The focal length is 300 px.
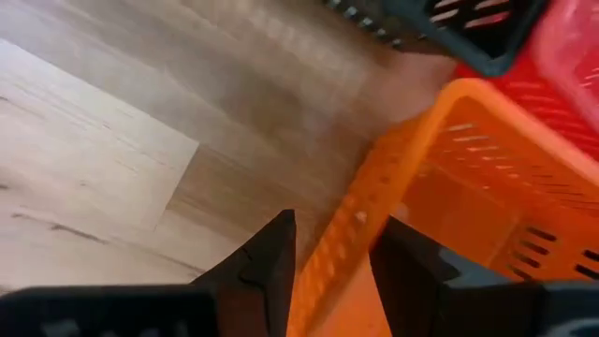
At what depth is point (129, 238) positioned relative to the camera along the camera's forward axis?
0.131m

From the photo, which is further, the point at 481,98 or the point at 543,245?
the point at 543,245

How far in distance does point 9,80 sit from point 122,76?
0.040m

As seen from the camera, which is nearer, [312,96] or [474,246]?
[312,96]

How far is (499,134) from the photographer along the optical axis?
10.0 centimetres

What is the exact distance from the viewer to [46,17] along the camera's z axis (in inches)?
4.39

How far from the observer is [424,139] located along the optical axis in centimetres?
8.8

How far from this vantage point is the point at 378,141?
0.442ft

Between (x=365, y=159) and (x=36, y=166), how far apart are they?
5.36 inches

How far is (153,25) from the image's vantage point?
11.7 cm

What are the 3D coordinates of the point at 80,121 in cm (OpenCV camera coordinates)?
(-8.9, -1.9, 12.0)

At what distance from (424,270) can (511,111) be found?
59 millimetres

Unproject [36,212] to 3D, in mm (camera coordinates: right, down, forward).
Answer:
(-111, 18, 124)

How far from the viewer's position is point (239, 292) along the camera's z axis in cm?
4.3

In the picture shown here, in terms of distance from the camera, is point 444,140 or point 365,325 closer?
point 444,140

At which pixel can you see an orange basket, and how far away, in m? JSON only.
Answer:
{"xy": [449, 206], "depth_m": 0.150}

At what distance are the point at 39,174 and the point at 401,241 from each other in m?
0.140

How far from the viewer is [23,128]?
0.118m
